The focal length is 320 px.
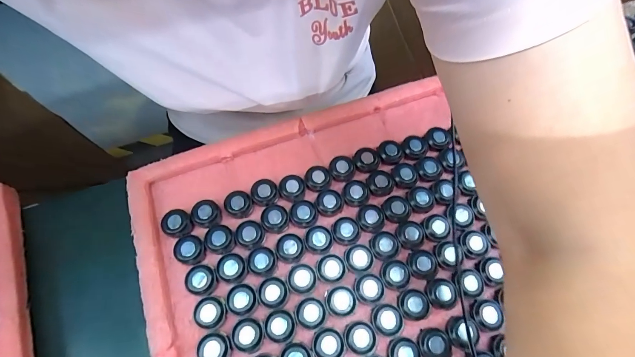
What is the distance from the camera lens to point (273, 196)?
1.138 feet

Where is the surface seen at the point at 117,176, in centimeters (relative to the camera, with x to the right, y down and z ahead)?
(-54.6, -0.5, 86.8)

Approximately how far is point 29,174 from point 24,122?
0.11 meters

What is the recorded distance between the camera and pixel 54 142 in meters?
0.69

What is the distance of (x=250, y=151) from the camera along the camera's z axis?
0.37 m

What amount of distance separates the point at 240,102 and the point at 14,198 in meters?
0.26

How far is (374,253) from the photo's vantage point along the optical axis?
326 millimetres

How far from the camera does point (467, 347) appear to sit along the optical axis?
0.29 m

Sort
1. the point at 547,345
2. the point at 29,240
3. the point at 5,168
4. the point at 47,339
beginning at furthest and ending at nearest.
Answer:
the point at 5,168 > the point at 29,240 > the point at 47,339 > the point at 547,345

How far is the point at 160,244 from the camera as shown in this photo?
1.069ft

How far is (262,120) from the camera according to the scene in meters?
0.45

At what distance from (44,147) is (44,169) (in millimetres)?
51

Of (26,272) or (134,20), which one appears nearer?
(134,20)

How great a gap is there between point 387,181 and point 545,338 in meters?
0.20

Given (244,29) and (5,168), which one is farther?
(5,168)

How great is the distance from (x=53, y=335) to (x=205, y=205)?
7.18 inches

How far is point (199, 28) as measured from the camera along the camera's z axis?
267 millimetres

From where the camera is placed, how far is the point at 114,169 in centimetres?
86.8

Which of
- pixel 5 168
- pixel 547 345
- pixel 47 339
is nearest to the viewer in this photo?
pixel 547 345

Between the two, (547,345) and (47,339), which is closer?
(547,345)

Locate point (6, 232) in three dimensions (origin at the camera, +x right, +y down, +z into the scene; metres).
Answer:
(-0.305, 0.053, 0.312)

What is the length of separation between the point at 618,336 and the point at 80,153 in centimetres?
94.0

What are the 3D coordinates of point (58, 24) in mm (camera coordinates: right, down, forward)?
(-190, -114, 235)
